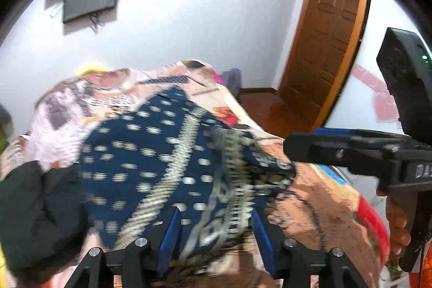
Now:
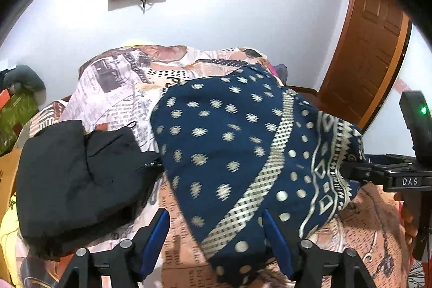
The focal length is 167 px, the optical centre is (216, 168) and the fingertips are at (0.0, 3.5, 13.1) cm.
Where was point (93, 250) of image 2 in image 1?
[62, 276]
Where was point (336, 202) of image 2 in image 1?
[226, 229]
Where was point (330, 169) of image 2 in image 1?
[235, 188]
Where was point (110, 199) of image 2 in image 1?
[59, 234]
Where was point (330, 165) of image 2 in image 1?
[233, 183]
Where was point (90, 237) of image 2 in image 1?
[57, 265]
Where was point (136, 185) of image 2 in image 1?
[75, 221]
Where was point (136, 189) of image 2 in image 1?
[75, 224]
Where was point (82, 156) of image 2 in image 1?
[40, 197]
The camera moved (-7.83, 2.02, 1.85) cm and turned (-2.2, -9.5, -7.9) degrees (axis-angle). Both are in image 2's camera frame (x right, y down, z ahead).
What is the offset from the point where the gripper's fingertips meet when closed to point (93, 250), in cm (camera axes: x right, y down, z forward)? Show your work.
In image 1: (62, 276)
Lens distortion: too large to triangulate
Estimated depth: about 16.5 cm
Right of the camera: about -17.3 cm
Down from the camera: about 11.6 cm
Offset = (right, down, depth) - fingertips = (-17.3, 11.6, 16.5) - (0.0, 3.5, 13.1) = (-17.3, 8.1, 3.4) cm
Between the fingers? no
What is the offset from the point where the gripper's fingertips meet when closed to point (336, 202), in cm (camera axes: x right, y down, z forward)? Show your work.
In image 1: (226, 229)
Lens distortion: too large to triangulate
Estimated depth: about 13.7 cm
Right of the camera: about 12.4 cm
Down from the camera: about 3.4 cm
Offset = (right, down, depth) - fingertips = (12.4, 3.4, 13.7) - (0.0, 3.5, 13.1) = (12.4, -0.1, 0.6) cm
Between the fingers? no
